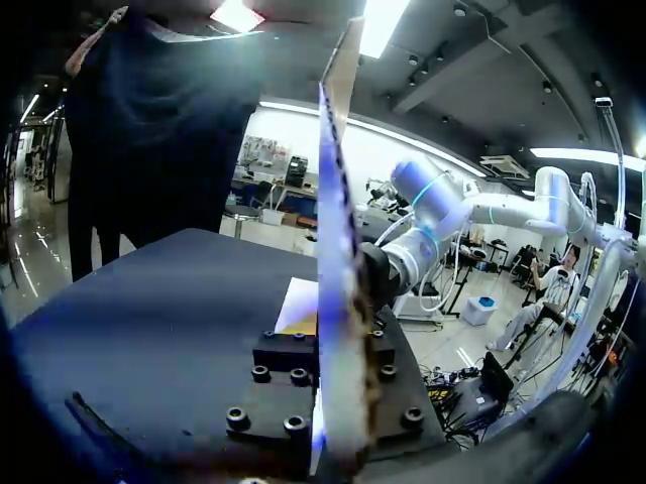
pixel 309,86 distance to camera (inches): 150
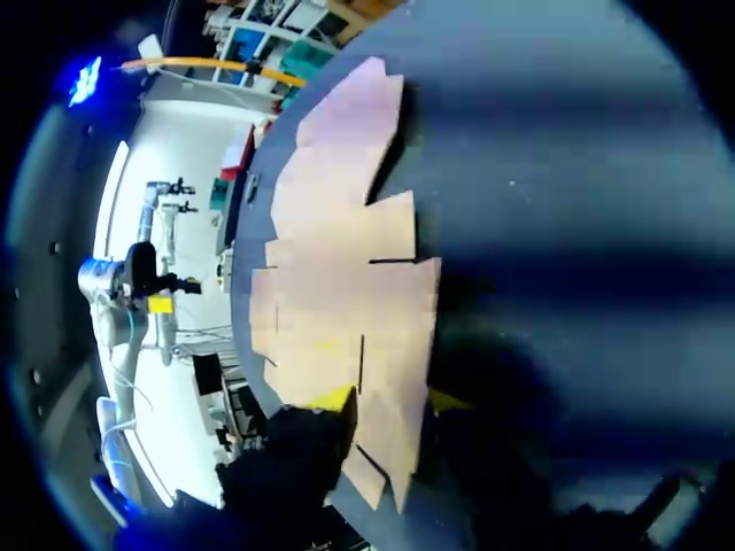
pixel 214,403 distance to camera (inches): 97
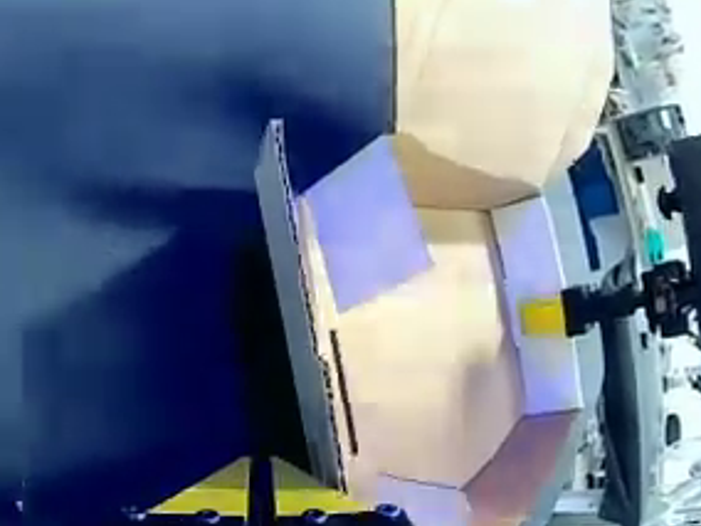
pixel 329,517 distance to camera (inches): 3
